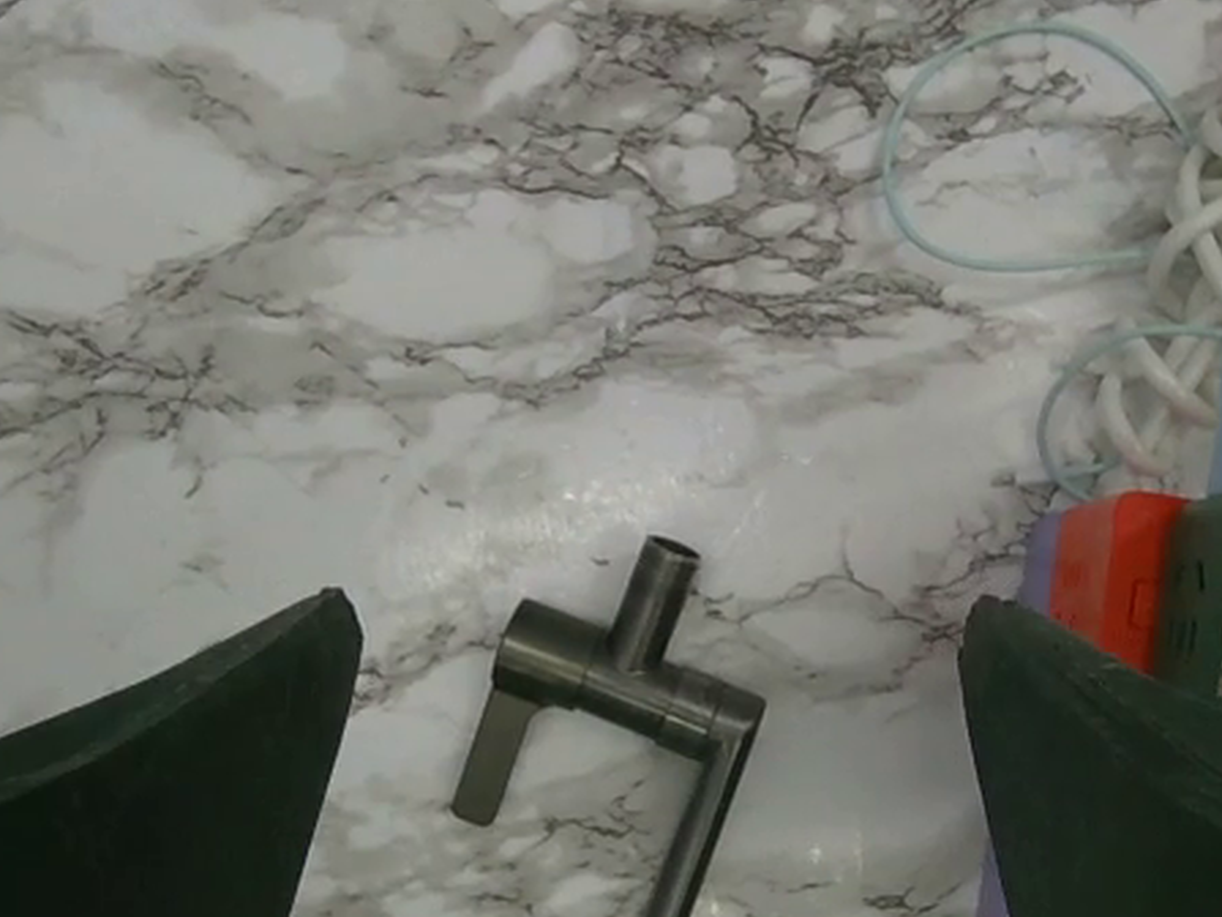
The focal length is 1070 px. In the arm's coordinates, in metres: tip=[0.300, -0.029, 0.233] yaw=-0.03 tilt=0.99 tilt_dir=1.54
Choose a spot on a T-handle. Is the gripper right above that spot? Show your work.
T-handle: at (642, 702)
Going straight down, the gripper lands at: (691, 619)
Error right in the image ~ -0.015 m
Error up in the image ~ -0.025 m
Image right, in the arm's axes = (cos(yaw), sin(yaw)) = (cos(-0.03), sin(-0.03)) = (1.000, -0.030)
Image up, in the arm's axes = (-sin(yaw), cos(yaw)) = (0.030, 1.000)
Move = error right * image right + error up * image up = -0.015 * (1.000, -0.030) + (-0.025) * (0.030, 1.000) = (-0.016, -0.025) m
New position = tip + move = (0.300, -0.029) + (-0.016, -0.025) = (0.284, -0.054) m
Distance to move = sqrt((-0.016)**2 + (-0.025)**2) = 0.030 m
Lined up (within 0.02 m)? 0.030 >= 0.02, so no
